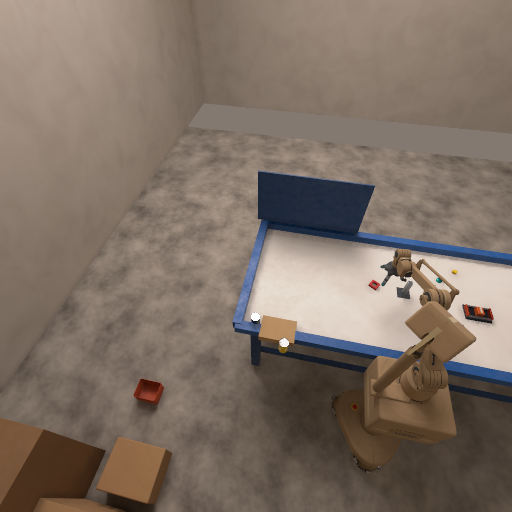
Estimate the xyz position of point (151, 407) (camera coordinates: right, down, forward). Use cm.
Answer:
(-83.9, 121.7, 242.9)

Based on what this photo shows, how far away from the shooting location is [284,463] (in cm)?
219.3

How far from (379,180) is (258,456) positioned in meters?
3.71

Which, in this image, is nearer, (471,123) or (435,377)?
(435,377)

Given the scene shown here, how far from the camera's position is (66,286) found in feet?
9.96

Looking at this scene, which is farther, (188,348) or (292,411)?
(188,348)

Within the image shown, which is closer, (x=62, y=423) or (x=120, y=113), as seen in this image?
(x=62, y=423)

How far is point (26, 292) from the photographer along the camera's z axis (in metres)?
2.59

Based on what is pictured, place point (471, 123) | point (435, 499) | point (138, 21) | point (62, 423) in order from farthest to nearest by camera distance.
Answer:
1. point (471, 123)
2. point (138, 21)
3. point (62, 423)
4. point (435, 499)

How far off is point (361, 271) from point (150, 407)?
1974 mm

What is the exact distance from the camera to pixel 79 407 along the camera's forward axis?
95.63 inches

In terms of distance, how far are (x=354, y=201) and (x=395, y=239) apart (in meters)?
0.50

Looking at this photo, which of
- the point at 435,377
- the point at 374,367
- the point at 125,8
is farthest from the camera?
the point at 125,8

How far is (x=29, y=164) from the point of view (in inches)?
95.35

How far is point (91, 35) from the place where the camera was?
283.2 centimetres

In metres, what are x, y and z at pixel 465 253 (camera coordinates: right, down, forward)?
(1.570, -0.019, 2.267)

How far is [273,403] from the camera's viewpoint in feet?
8.03

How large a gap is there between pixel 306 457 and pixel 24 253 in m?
2.75

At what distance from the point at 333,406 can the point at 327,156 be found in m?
3.60

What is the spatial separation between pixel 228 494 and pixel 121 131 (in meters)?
3.65

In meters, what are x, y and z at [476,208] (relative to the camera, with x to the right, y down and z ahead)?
(2.856, -0.615, 3.918)

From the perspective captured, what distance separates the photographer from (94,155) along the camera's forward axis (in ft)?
10.26

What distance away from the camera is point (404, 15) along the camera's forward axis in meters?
4.23
